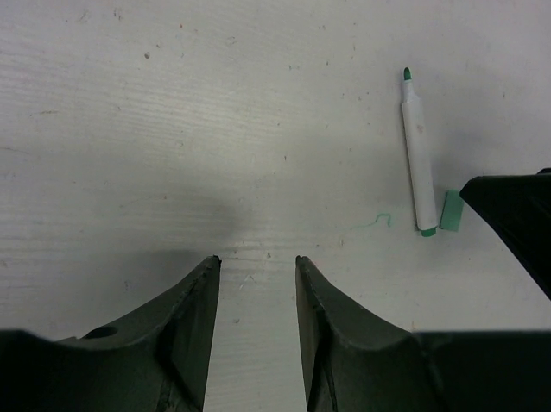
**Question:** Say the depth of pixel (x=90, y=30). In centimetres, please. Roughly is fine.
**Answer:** 14 centimetres.

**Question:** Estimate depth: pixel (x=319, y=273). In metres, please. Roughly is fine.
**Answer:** 0.12 metres.

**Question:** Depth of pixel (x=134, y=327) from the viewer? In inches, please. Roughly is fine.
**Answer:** 3 inches.

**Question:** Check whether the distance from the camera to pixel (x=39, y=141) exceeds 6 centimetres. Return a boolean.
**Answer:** True

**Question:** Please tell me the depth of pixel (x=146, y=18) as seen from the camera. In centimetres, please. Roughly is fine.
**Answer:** 14 centimetres.

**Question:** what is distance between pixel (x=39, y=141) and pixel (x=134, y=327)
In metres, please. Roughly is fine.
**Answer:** 0.10 metres.

